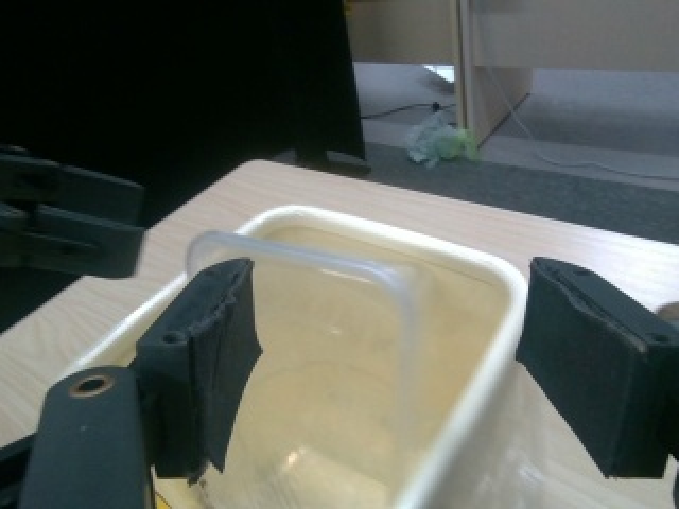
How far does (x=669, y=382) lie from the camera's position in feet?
0.21

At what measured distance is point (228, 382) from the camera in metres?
0.08

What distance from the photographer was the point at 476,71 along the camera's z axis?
167.4 cm

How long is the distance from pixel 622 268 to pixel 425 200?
0.659 feet

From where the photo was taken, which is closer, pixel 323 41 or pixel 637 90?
pixel 323 41

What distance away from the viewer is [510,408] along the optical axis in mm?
168

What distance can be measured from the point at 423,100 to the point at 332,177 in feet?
6.04

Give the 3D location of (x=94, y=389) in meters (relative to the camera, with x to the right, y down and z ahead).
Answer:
(-0.035, 0.019, 0.065)

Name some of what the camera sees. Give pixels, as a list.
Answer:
- clear container [323,308]

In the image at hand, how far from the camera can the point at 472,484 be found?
154 millimetres

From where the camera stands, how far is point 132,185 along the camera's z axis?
0.26 m

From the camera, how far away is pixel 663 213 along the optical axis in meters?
1.31

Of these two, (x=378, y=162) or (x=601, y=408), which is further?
(x=378, y=162)

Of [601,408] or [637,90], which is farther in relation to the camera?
[637,90]

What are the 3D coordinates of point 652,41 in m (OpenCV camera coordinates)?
(0.894, -0.609, 1.292)

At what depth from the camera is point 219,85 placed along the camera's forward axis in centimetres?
109.0

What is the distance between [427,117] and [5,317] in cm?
180.2
